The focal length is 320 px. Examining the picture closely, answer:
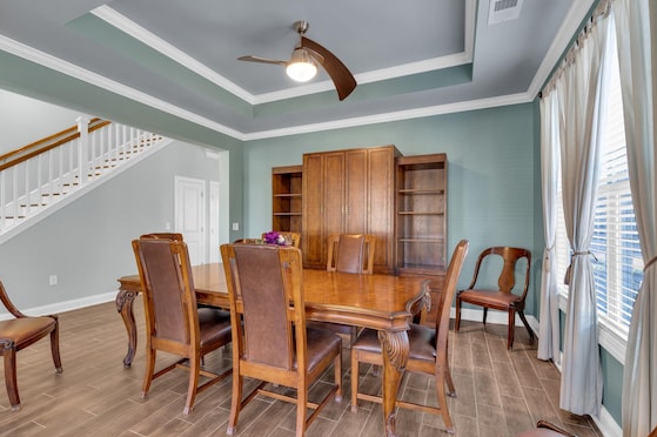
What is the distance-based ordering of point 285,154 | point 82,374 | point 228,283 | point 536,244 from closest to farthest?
point 228,283, point 82,374, point 536,244, point 285,154

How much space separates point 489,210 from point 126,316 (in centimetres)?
397

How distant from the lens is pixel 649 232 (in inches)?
52.2

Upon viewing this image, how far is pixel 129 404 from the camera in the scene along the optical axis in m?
2.03

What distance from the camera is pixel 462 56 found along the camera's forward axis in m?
3.48

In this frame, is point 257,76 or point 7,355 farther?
point 257,76

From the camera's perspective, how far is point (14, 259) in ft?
12.2

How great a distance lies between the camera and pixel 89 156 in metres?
4.74

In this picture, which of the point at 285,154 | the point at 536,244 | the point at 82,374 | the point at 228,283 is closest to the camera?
the point at 228,283

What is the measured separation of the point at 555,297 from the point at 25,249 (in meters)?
5.76

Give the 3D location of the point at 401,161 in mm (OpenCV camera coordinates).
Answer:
(884, -698, 4013)

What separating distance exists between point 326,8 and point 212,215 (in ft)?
17.1

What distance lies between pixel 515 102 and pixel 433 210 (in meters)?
1.53

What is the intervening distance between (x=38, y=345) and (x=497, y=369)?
4.24 metres

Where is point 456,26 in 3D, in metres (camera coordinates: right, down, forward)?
(1.15, -1.74, 3.01)

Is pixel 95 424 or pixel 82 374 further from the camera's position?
pixel 82 374

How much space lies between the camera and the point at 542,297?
292 centimetres

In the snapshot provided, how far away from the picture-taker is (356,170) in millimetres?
4064

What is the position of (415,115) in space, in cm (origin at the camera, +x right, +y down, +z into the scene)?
(112, -134, 428)

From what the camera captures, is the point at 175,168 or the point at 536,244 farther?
the point at 175,168

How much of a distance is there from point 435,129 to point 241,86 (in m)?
2.58

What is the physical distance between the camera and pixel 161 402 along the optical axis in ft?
6.80

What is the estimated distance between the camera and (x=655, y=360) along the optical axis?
4.05 feet
